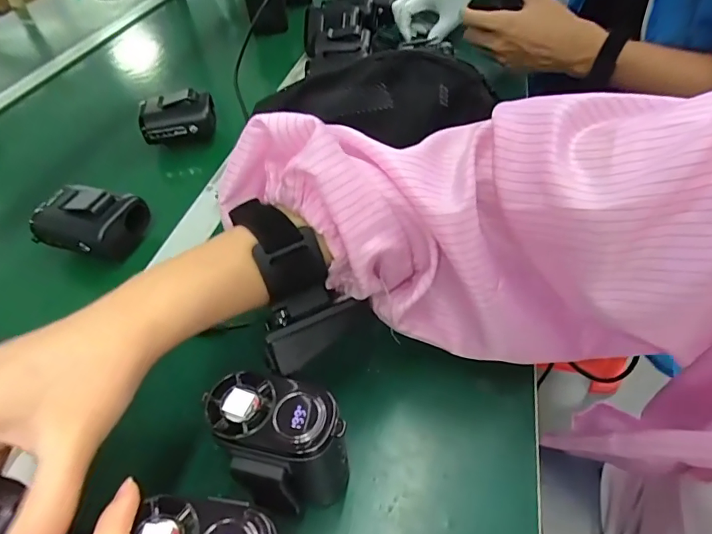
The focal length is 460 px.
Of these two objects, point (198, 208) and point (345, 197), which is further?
point (198, 208)

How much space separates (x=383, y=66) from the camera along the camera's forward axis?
0.46 meters

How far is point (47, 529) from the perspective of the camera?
0.17 metres

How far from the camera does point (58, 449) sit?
18.7 cm

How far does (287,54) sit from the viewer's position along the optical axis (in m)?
0.86

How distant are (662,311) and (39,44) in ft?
4.47

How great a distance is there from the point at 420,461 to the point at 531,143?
19.9cm

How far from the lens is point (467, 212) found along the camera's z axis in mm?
243

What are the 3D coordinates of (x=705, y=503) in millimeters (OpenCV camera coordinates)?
(179, 121, 235)

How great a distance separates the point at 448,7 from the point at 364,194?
569 millimetres

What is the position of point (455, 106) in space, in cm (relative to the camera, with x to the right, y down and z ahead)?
(10.4, -16.9, 48.3)

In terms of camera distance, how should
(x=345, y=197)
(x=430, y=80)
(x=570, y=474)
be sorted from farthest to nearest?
(x=430, y=80)
(x=570, y=474)
(x=345, y=197)

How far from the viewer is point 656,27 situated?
0.51 meters

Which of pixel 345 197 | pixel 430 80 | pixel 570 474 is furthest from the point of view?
pixel 430 80

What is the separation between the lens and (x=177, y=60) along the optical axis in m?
1.13

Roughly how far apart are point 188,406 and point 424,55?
1.256 ft

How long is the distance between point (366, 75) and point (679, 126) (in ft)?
1.03

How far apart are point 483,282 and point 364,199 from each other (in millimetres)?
82

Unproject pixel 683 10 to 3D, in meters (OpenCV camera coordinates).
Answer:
(0.341, -0.267, 0.477)

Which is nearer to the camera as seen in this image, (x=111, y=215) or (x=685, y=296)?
(x=685, y=296)

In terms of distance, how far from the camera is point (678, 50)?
49.3cm

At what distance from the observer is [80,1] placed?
40.70 inches

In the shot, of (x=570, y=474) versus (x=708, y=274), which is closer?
(x=708, y=274)
